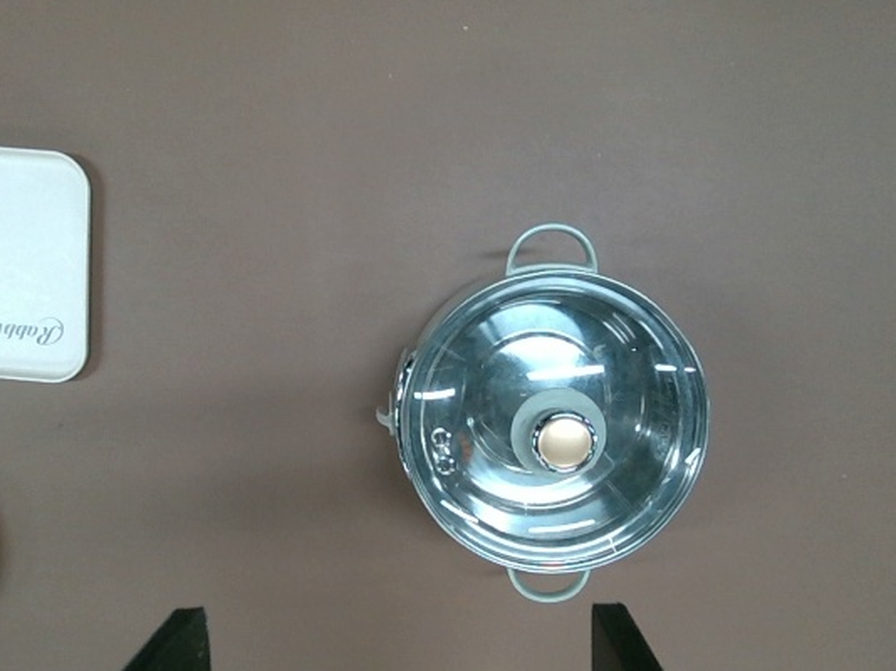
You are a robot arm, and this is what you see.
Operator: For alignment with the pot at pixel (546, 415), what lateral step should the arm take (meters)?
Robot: right 0.087
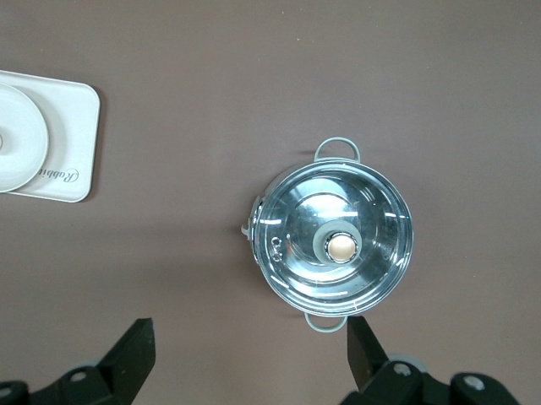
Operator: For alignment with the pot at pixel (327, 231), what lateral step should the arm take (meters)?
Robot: right 0.090
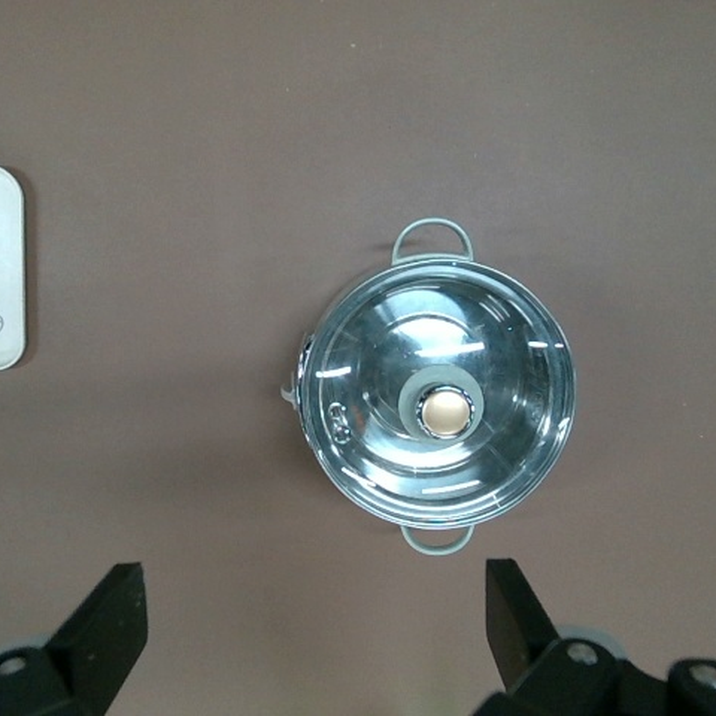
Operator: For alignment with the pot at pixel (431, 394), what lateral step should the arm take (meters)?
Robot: right 0.075
